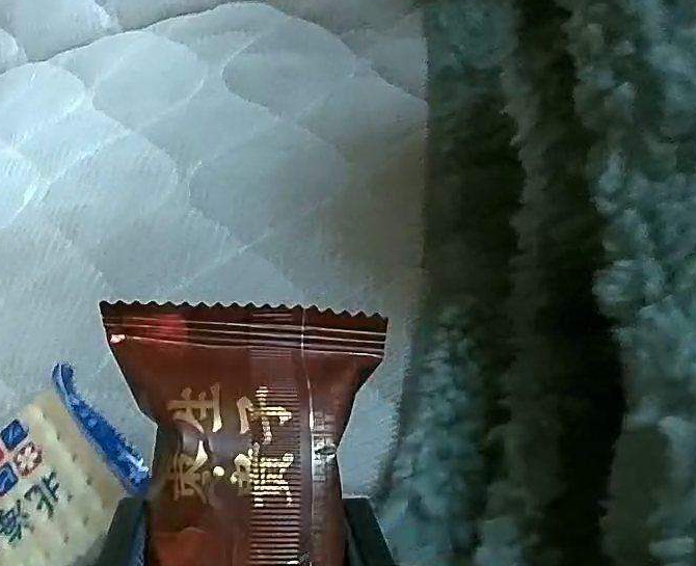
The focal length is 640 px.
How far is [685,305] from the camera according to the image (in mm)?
113

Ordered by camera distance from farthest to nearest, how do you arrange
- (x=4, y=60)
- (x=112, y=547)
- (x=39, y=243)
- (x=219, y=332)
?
(x=4, y=60) > (x=39, y=243) > (x=219, y=332) > (x=112, y=547)

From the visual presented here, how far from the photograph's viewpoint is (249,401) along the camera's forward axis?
107mm

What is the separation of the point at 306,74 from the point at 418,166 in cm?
7.8

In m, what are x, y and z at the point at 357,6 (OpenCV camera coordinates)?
(0.009, -0.136, 0.295)

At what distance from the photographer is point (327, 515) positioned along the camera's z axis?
0.328 ft

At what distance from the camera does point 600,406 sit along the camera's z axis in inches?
6.17

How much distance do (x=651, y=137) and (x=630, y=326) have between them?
0.043 metres

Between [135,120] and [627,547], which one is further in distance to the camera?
[135,120]

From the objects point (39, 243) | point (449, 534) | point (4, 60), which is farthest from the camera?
point (4, 60)

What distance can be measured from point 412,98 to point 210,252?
0.363ft

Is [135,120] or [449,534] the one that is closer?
[449,534]

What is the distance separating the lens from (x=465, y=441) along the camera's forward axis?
0.562 feet

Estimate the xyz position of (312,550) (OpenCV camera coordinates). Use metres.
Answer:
(-0.005, 0.043, 0.096)

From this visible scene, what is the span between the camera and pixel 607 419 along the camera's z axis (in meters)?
0.154

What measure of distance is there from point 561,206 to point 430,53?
0.434ft

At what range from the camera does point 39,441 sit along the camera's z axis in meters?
0.173

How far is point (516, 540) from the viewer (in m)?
0.136

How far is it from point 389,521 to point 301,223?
0.383ft

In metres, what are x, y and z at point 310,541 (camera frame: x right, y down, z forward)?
(-0.005, 0.041, 0.097)

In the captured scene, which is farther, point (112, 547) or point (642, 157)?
point (642, 157)

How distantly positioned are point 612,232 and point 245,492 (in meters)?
0.096

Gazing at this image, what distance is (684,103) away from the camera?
125 mm
